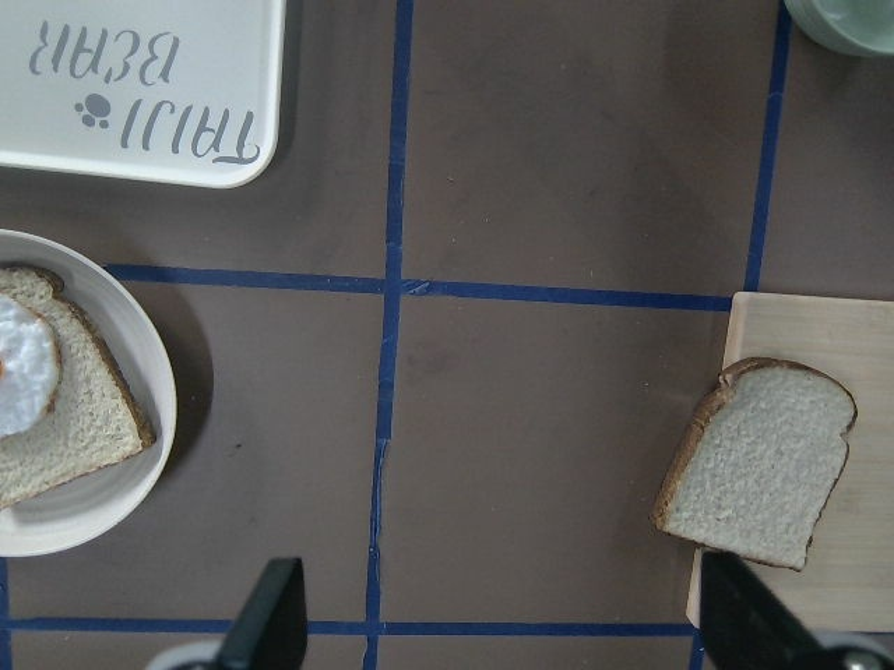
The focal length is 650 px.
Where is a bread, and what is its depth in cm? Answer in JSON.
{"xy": [761, 454], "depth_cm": 42.4}
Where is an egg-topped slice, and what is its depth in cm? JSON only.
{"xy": [30, 352], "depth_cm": 37.5}
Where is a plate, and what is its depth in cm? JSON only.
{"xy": [70, 515], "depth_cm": 40.9}
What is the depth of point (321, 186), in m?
0.40
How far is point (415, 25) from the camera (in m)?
0.39
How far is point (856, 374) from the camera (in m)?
0.44
